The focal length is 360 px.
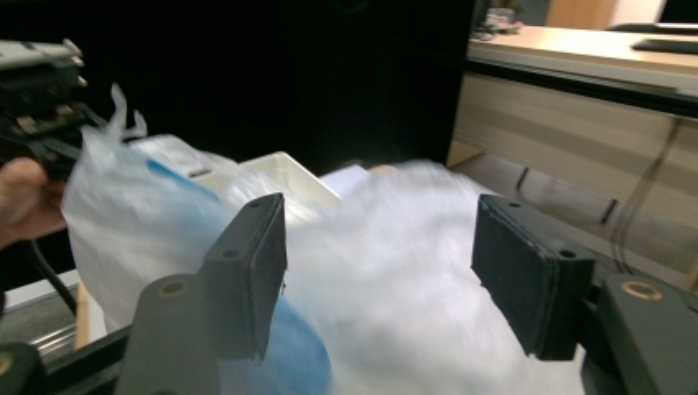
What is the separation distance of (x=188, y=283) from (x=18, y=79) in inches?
11.48

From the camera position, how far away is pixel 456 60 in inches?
49.27

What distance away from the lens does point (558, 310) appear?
7.2 cm

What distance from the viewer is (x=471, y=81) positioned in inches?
62.40

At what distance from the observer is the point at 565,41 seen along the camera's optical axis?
1.40 meters

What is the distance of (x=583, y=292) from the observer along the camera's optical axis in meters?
0.07

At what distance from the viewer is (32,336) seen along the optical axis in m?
1.24

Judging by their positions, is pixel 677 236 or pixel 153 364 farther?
pixel 677 236

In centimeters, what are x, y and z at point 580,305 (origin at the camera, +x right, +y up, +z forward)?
(4.7, -2.1, 7.1)

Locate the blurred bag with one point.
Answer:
(387,272)

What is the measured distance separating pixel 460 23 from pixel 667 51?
66.6 cm

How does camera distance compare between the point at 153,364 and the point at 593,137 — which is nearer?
the point at 153,364

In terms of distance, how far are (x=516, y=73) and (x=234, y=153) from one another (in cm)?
95.2

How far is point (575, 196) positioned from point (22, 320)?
2403 mm

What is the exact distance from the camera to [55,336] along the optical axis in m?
1.24

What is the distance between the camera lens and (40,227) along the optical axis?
1.074 ft

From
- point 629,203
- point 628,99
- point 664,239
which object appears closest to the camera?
point 628,99

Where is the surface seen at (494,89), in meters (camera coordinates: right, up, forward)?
(0.626, 0.463, 1.515)
